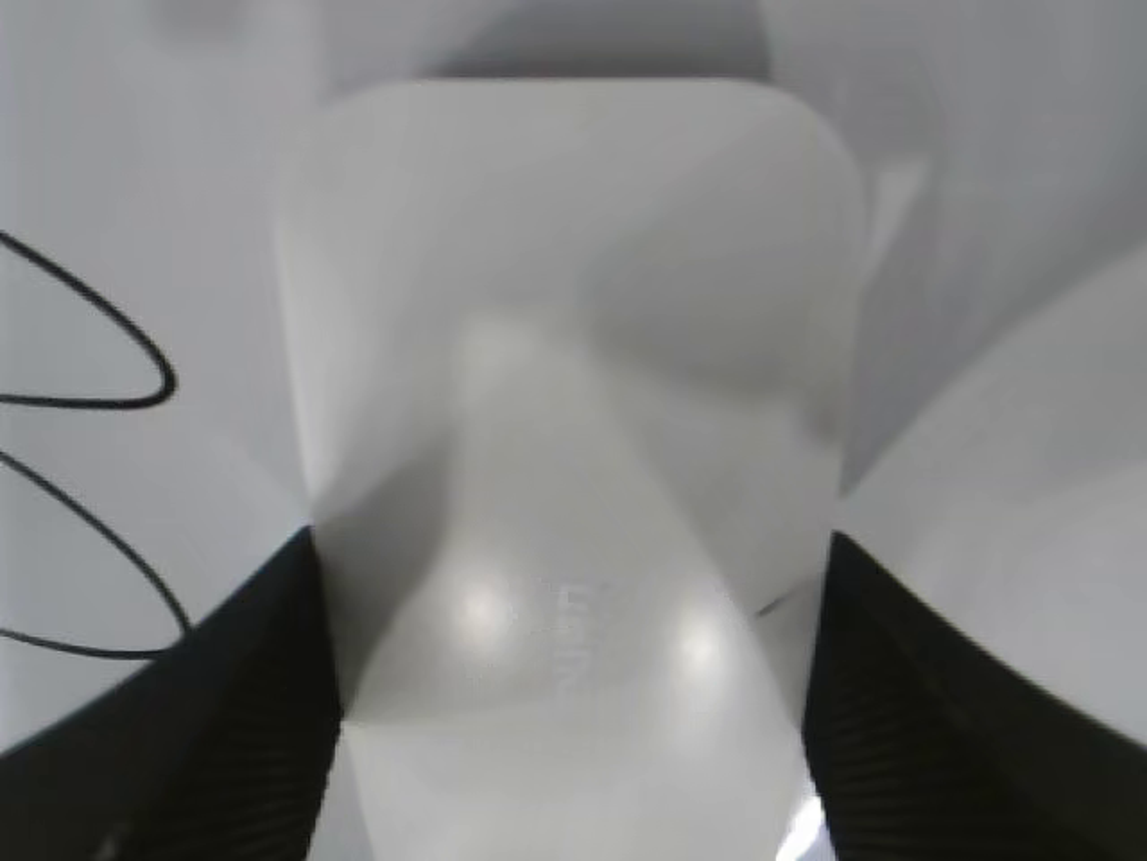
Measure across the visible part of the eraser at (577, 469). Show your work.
Actual size ≈ 6.3 cm
Edge pixels: (307, 469), (837, 469)
Size in the image = 837 - 307 = 530 px
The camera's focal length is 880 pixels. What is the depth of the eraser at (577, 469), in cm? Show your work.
Depth = focal length * actual size / size in the image = 880 * 6.3 / 530 = 10.5 cm
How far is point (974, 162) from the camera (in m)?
0.106
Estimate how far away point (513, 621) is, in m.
0.106
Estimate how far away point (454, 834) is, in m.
0.119
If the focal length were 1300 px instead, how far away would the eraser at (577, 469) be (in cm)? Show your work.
Depth = focal length * actual size / size in the image = 1300 * 6.3 / 530 = 15.5 cm
